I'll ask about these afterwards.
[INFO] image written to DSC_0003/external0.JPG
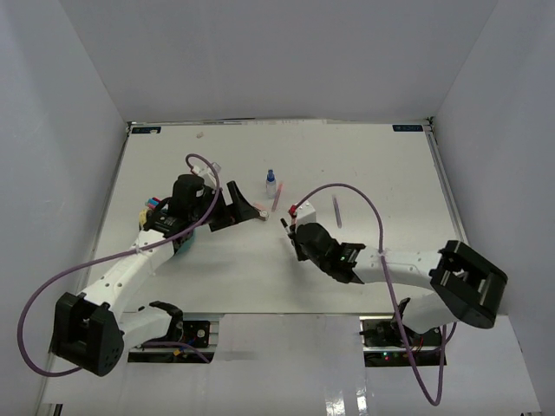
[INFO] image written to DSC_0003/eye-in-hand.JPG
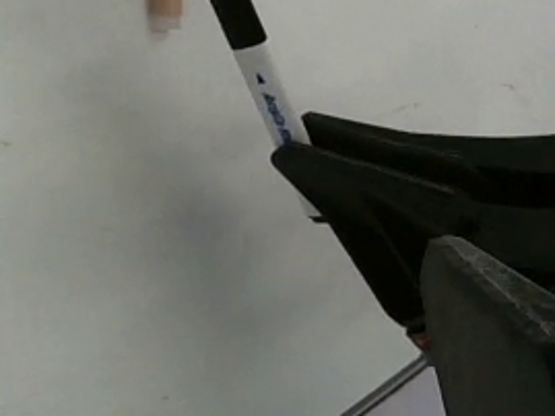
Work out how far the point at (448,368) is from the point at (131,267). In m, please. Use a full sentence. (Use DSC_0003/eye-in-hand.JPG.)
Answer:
As the crow flies, the point at (448,368) to the point at (131,267) is 0.214 meters.
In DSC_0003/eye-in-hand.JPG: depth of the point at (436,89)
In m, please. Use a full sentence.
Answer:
The point at (436,89) appears at a camera distance of 0.468 meters.
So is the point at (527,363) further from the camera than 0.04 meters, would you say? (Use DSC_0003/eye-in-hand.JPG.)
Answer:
yes
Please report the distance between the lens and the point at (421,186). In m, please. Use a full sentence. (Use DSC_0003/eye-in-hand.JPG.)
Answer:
The image puts the point at (421,186) at a depth of 0.262 meters.
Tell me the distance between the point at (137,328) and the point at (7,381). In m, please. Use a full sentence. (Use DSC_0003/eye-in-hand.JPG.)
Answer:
The real-world distance between the point at (137,328) and the point at (7,381) is approximately 0.060 meters.
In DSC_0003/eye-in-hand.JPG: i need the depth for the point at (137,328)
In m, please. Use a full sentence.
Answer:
In camera coordinates, the point at (137,328) has a depth of 0.340 meters.
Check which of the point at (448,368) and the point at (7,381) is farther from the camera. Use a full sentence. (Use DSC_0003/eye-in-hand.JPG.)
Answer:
Of the point at (448,368) and the point at (7,381), the more remote from the camera is the point at (7,381).
